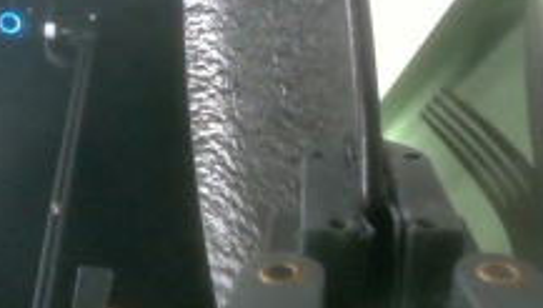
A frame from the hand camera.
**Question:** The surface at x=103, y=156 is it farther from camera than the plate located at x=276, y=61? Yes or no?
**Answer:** yes

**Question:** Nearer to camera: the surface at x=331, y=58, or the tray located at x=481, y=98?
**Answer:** the surface at x=331, y=58

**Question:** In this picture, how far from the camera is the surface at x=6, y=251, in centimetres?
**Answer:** 157.3 centimetres

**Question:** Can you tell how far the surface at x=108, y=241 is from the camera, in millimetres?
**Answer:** 1617 millimetres

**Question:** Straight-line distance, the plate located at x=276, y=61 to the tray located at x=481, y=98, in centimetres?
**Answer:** 7.7 centimetres

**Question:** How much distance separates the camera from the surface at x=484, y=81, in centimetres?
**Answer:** 19.2 centimetres

